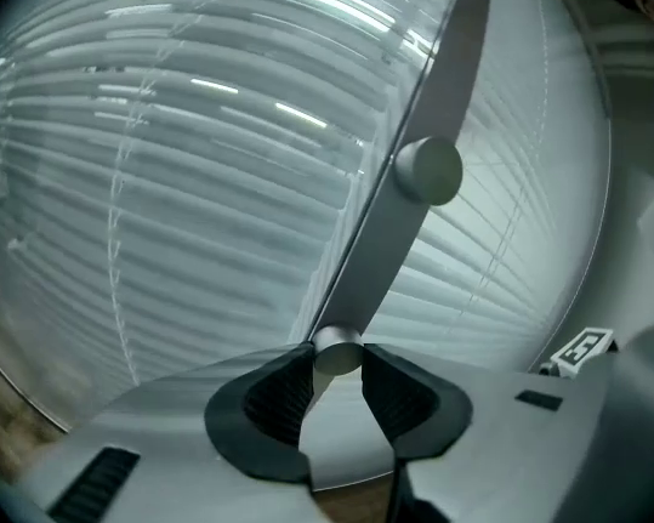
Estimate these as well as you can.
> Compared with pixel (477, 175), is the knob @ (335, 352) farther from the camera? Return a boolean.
false
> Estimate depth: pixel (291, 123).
around 3.8 inches
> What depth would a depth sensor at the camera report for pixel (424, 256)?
around 5.8 inches
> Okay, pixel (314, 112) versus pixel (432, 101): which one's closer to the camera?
pixel (432, 101)
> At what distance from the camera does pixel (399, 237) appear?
around 3.7 inches
